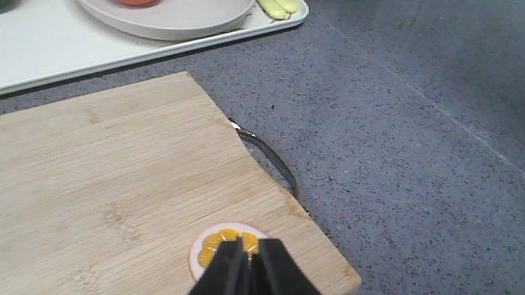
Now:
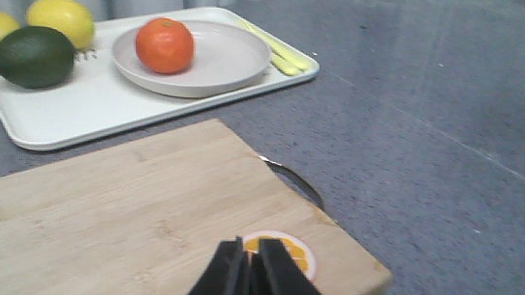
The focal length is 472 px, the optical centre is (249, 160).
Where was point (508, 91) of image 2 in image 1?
[507, 56]
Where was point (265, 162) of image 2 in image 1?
[237, 132]
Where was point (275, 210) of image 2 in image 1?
[242, 196]
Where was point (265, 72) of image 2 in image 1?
[248, 13]
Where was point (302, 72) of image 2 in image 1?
[289, 16]
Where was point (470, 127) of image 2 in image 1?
[463, 99]
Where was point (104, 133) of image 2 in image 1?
[53, 80]
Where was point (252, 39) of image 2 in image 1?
out of view
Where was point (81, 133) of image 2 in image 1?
[24, 80]
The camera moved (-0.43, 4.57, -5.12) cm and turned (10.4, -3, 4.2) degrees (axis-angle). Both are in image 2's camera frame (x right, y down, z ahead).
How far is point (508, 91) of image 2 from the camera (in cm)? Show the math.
Match in image 1: (507, 56)
Lens distortion: small
Without the rotation = (507, 56) rotated by (-10.4, 3, -4.2) degrees = (527, 122)
Parallax in y = 122 - 91 = 31 px
Pixels from centre = 122 - 160 = -38 px
Depth = (focal length · move down - pixels from centre · move ahead) / parallax = (472 · 4.57 - (-38) · (-5.12)) / 31 = (2157.04 - 194.56) / 31 = 1962.48 / 31 = 63.3 cm
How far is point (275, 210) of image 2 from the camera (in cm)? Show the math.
Match in image 1: (242, 196)
Lens distortion: small
Without the rotation = (242, 196) rotated by (-10.4, 3, -4.2) degrees = (273, 284)
Parallax in y = 284 - 210 = 74 px
Pixels from centre = 284 - 160 = 124 px
Depth = (focal length · move down - pixels from centre · move ahead) / parallax = (472 · 4.57 - 124 · (-5.12)) / 74 = (2157.04 - (-634.88)) / 74 = 2791.92 / 74 = 37.7 cm
